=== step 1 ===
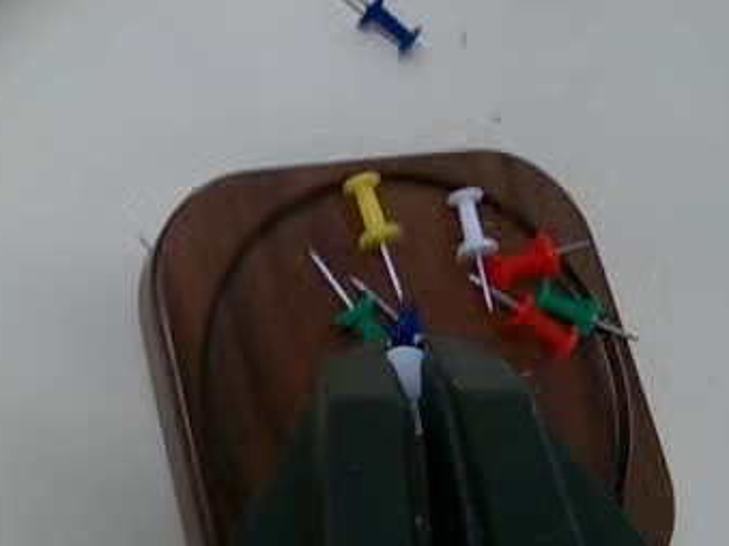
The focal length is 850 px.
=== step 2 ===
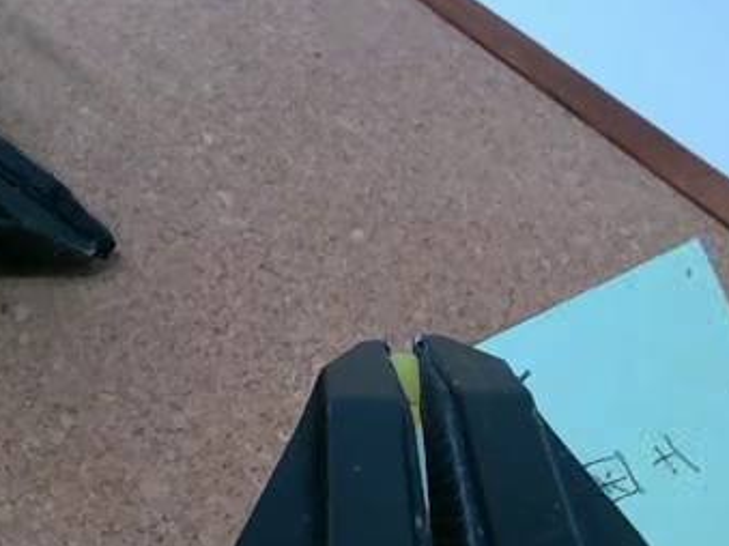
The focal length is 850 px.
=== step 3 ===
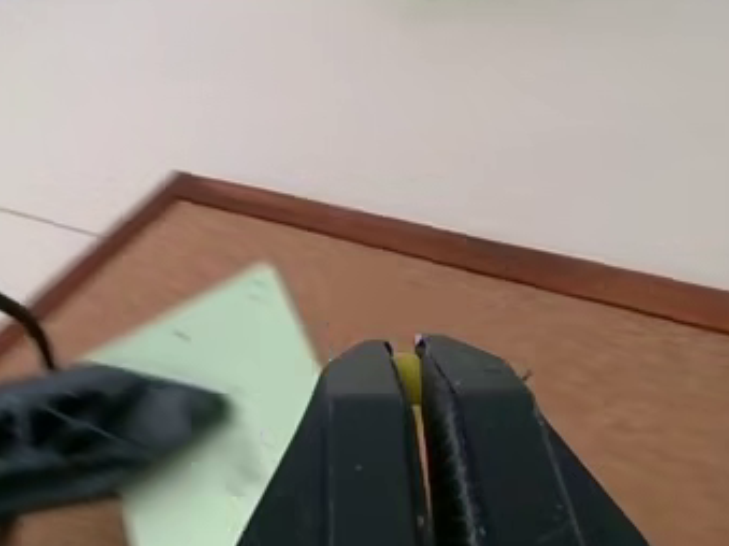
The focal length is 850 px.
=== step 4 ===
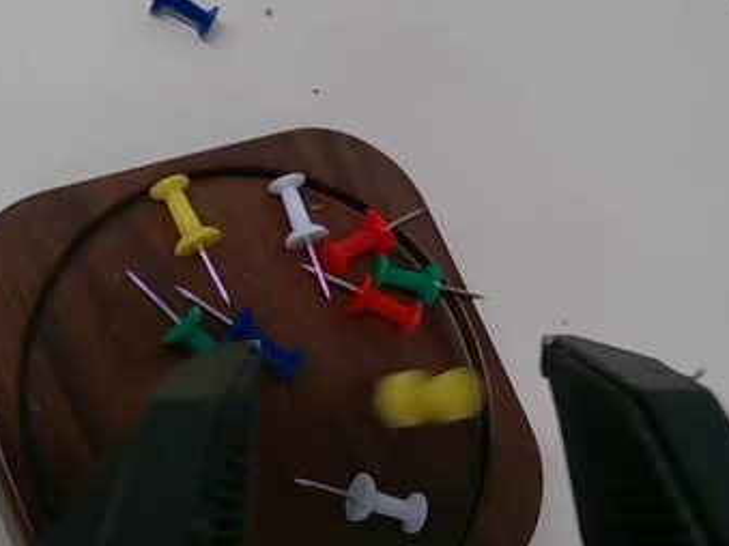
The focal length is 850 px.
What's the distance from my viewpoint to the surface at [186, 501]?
approx. 0.065 m

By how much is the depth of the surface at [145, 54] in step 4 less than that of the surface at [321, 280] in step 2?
0.049 m

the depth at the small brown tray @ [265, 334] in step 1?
approx. 0.136 m

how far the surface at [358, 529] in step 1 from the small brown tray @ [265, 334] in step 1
approx. 0.076 m

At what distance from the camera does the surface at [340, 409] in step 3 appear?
approx. 0.076 m

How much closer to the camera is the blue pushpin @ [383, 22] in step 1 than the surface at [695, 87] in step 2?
0.137 m

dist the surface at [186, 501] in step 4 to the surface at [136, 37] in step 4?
approx. 0.121 m

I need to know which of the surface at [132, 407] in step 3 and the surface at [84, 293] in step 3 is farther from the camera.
the surface at [84, 293] in step 3

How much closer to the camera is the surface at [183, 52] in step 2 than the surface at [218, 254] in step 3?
0.120 m

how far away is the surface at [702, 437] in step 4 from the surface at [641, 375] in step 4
approx. 0.012 m

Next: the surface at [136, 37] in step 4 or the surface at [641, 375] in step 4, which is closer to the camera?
the surface at [641, 375] in step 4

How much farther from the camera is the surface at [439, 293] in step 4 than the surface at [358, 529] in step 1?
0.095 m

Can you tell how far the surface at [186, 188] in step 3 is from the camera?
approx. 0.437 m

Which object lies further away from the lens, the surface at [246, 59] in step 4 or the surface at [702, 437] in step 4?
the surface at [246, 59] in step 4

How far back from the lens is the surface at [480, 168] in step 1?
approx. 0.166 m

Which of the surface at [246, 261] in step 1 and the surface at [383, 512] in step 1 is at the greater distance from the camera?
the surface at [246, 261] in step 1

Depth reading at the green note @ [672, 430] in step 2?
approx. 0.130 m

